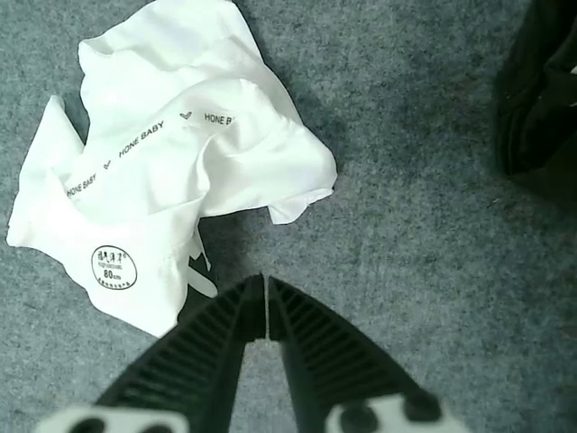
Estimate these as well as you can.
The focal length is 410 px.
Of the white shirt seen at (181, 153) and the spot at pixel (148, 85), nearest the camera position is the white shirt seen at (181, 153).
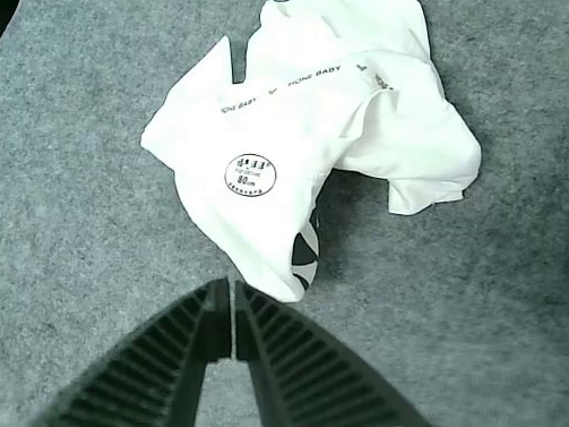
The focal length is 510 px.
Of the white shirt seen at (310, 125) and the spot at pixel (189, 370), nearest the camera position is the spot at pixel (189, 370).
